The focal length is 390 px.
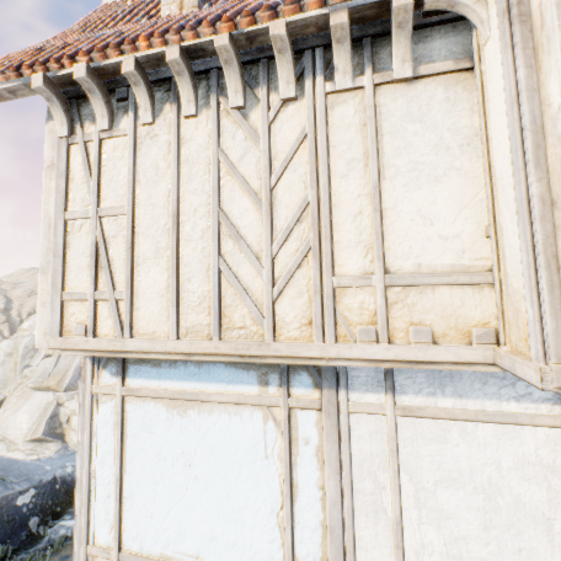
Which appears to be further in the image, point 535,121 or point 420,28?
point 420,28

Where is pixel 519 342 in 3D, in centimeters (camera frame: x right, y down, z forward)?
(156, 39, 283)

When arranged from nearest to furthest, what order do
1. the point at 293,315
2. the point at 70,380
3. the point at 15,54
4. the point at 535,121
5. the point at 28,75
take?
the point at 535,121
the point at 293,315
the point at 28,75
the point at 15,54
the point at 70,380

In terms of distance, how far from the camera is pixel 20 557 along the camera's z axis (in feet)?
22.3

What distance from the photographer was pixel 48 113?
14.3 feet

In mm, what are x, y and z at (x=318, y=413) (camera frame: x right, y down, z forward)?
(348, 1324, 4143)

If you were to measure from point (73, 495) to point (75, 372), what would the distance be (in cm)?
2874

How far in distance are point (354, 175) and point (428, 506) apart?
3073 millimetres

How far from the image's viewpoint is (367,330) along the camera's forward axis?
3442 mm

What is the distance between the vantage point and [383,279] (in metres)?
3.44

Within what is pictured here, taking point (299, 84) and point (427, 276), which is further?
point (299, 84)

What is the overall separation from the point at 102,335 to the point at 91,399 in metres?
1.14

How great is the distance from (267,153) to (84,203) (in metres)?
2.16

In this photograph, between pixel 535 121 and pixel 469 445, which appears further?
pixel 469 445

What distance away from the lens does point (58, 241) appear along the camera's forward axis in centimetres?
417

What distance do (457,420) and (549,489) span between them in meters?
0.84

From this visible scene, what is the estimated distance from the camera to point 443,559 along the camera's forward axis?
3881mm

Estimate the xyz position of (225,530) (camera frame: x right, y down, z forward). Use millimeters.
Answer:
(-604, 2601, 4305)

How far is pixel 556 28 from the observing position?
220 centimetres

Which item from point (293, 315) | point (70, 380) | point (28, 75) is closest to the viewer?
point (293, 315)

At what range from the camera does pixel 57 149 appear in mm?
4224

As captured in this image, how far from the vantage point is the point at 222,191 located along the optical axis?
3.81m

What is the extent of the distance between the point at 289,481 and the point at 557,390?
267cm
